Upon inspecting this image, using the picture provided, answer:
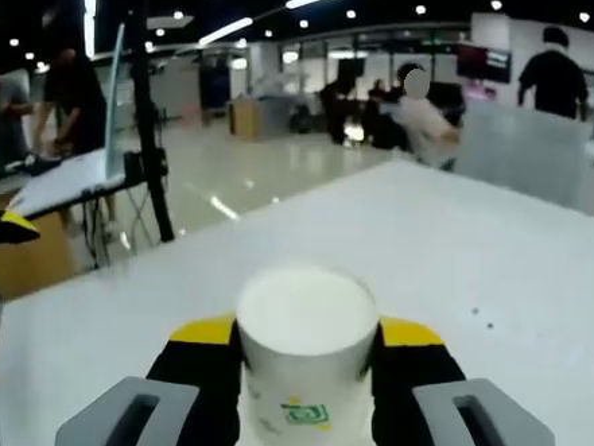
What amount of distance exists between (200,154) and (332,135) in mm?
2301

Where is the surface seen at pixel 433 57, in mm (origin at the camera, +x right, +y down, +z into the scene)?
(2535, -3007, 4182)

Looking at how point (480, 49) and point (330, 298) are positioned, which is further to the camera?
point (480, 49)

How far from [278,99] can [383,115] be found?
1.977 m

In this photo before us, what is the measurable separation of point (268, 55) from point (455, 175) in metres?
5.259

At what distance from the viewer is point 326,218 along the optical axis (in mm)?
591

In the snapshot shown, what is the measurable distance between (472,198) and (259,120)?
4702 millimetres

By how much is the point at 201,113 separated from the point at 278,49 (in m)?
2.070

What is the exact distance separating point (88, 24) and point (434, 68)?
6284 millimetres

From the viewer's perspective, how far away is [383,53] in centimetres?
470.7

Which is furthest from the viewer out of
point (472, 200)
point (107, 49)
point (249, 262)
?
point (107, 49)

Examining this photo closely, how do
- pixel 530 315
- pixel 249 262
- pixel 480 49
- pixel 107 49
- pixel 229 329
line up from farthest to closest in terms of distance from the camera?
1. pixel 107 49
2. pixel 480 49
3. pixel 249 262
4. pixel 530 315
5. pixel 229 329

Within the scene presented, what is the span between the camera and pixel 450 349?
0.276 m

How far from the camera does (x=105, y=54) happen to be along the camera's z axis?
428.0cm

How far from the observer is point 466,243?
473 mm

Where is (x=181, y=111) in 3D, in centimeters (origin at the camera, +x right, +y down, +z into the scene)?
(-244.4, -228.2, 527.6)

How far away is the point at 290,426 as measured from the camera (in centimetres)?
10.0

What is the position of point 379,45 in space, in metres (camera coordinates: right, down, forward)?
(1.630, -3.474, 4.661)

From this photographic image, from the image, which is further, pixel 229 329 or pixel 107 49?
pixel 107 49

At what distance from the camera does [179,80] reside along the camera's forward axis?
16.334 feet

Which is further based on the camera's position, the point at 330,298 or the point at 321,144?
the point at 321,144

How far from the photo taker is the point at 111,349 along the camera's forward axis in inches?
10.90

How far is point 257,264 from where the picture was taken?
1.482 ft
